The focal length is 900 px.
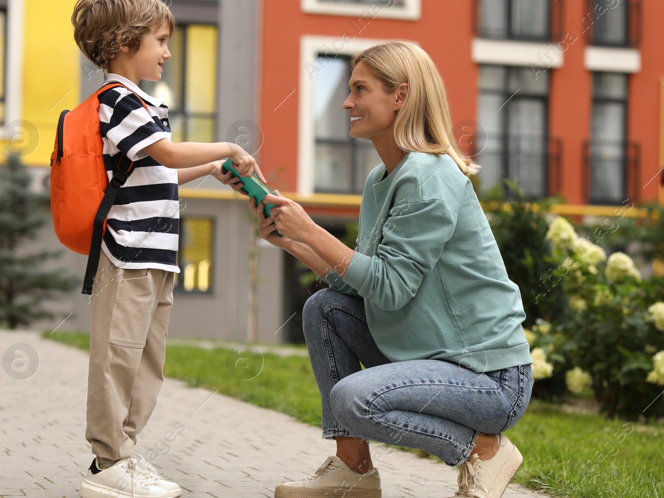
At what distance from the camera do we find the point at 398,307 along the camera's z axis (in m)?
2.98

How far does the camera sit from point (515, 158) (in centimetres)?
1949

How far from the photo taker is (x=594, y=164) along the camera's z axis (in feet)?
64.3

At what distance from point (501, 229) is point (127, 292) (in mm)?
4630

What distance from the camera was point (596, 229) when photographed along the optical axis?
12.3m

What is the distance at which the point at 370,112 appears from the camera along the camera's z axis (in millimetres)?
3215

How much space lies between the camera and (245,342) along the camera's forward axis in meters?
15.3

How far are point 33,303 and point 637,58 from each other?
534 inches

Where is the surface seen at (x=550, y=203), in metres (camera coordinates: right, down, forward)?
(1.98, -0.41, 8.14)

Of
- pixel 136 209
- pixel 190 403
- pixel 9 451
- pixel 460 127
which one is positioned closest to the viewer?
pixel 136 209

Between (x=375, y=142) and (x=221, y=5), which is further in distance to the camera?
(x=221, y=5)

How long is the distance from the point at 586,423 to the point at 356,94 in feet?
11.7

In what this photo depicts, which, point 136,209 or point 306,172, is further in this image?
point 306,172

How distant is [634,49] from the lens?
774 inches

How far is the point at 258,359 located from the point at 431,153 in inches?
286

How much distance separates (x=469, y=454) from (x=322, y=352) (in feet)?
2.12

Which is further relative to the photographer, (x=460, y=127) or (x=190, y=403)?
(x=460, y=127)

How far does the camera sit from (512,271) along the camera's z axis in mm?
7100

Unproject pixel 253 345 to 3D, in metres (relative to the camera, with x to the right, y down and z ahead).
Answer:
(-1.21, 1.48, 13.97)

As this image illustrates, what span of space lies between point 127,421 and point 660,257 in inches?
528

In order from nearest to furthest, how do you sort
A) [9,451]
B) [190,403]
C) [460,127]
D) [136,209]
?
[136,209]
[9,451]
[190,403]
[460,127]

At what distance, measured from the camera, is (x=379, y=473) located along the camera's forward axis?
13.0ft

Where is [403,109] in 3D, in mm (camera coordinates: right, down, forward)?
(252, -493, 3182)
